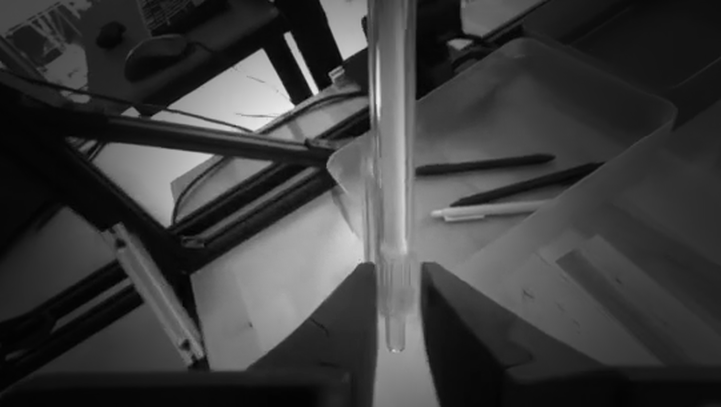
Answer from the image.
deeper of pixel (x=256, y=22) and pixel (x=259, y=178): pixel (x=256, y=22)
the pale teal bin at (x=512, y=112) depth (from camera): 48.6 cm
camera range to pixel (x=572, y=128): 44.2 cm
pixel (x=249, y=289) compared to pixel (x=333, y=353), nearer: pixel (x=333, y=353)
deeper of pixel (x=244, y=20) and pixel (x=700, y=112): pixel (x=244, y=20)
